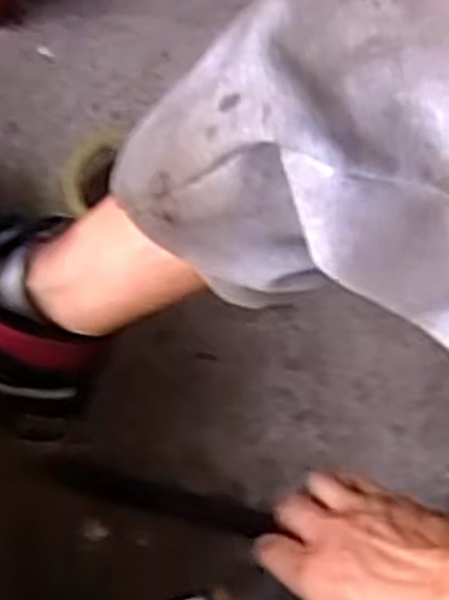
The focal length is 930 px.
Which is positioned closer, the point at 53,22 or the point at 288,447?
the point at 288,447

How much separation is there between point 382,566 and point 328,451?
0.208m

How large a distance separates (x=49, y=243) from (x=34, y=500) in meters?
0.196

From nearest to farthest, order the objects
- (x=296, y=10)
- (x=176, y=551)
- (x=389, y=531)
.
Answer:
(x=296, y=10), (x=389, y=531), (x=176, y=551)

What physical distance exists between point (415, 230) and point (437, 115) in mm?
57

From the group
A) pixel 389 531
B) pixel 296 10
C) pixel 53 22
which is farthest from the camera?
pixel 53 22

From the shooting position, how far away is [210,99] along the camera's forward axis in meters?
0.459

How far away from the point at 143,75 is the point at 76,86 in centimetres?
6.2

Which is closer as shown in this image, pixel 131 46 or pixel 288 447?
pixel 288 447

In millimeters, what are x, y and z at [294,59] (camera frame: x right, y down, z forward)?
(33, -113, 431)

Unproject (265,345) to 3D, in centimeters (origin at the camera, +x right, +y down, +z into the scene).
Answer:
(3.0, 3.3, 73.6)

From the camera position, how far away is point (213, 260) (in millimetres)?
502

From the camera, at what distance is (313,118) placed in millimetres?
420

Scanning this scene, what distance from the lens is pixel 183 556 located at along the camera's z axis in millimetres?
677

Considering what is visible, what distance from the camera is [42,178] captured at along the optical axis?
0.780m

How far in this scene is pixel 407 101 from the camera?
436 millimetres

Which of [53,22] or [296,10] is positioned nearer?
[296,10]

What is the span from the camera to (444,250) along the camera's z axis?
471 millimetres

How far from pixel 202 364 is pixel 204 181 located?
0.912ft

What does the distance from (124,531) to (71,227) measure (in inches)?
8.78

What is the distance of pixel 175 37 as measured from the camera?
82.8 cm

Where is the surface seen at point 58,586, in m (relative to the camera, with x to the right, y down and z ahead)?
(-0.115, 0.192, 0.662)

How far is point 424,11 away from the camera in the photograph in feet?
1.337
